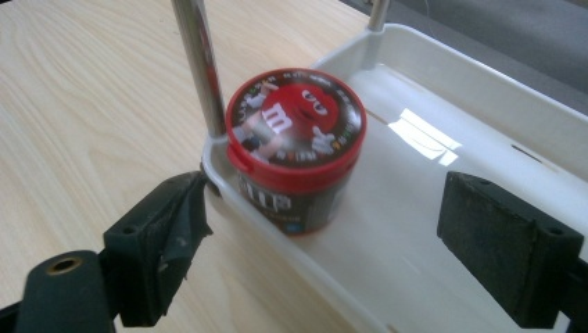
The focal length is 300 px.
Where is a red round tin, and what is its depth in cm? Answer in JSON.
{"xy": [294, 113], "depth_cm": 13.6}
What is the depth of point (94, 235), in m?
0.219
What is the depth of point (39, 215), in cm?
22.5
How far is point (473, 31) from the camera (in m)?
1.308
